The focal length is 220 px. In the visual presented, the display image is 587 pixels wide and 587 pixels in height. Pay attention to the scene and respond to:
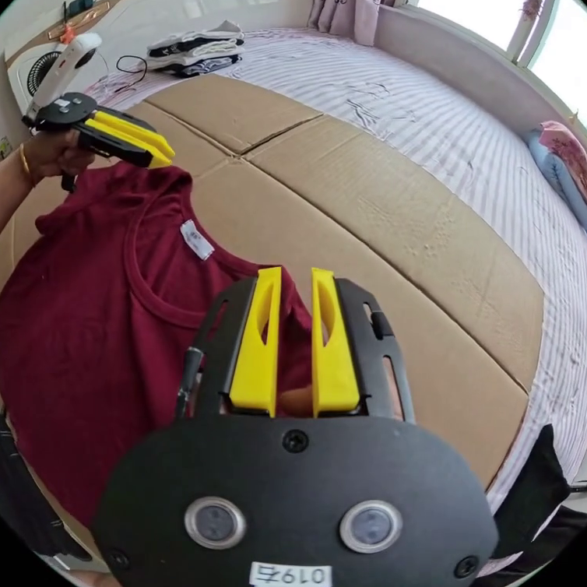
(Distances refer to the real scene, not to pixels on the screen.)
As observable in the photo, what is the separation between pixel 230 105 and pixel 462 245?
571mm

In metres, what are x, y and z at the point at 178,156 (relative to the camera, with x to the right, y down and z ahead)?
(-0.207, -0.238, 0.305)

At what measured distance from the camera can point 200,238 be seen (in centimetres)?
24.6

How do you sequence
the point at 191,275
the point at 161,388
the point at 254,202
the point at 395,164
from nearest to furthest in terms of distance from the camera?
the point at 161,388, the point at 191,275, the point at 254,202, the point at 395,164

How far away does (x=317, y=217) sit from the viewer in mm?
283

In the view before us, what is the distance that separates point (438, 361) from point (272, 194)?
1.044 feet

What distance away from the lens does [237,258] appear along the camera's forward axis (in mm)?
247

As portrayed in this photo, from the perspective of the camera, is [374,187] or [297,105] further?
[297,105]

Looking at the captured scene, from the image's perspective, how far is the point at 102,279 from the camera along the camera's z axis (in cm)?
22.0

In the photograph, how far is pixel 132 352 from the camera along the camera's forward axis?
20.1 cm

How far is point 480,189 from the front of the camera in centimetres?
38.7

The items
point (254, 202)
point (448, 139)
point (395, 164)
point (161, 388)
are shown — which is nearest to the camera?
point (161, 388)

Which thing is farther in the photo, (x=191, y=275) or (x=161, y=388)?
(x=191, y=275)

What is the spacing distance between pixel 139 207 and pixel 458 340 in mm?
488

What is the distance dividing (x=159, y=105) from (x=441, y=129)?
0.864 m

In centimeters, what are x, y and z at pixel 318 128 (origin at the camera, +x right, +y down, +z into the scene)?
(5.1, -33.4, 35.9)

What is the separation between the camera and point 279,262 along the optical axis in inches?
10.09

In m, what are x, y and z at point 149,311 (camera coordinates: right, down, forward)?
(-0.164, 0.023, 0.217)

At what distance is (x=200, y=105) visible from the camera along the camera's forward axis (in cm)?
37.2

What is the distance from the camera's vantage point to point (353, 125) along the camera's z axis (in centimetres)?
37.5

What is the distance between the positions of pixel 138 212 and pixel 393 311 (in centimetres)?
37.2

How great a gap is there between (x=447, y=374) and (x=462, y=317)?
8.5cm

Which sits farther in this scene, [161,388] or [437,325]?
[437,325]
